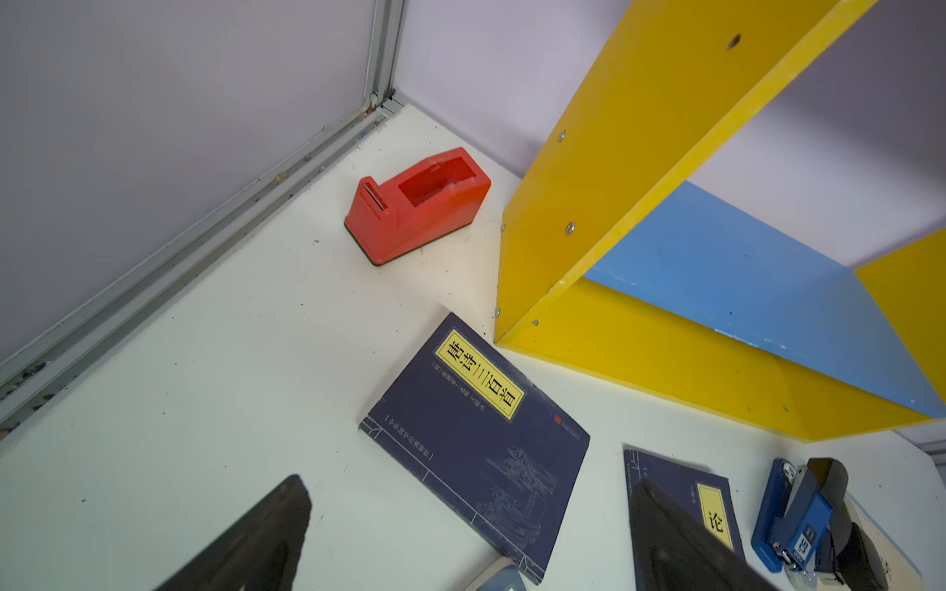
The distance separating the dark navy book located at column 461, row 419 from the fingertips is 216 mm.
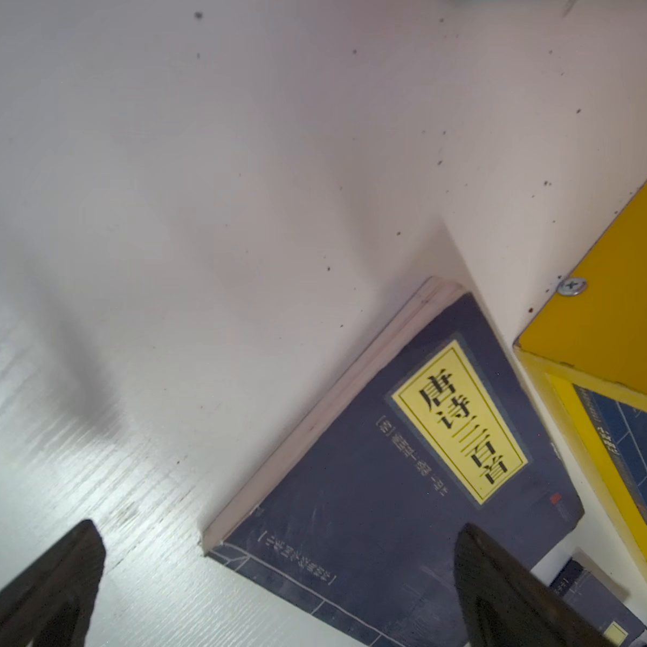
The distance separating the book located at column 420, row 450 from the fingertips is 87 mm.
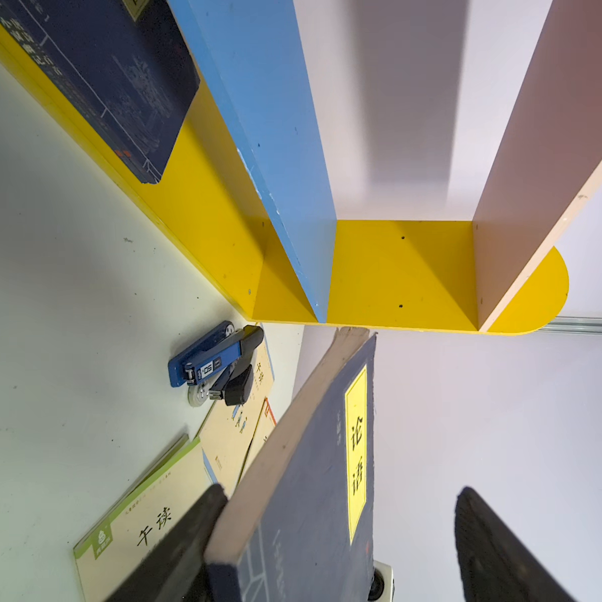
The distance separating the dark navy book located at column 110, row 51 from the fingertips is 344 mm.
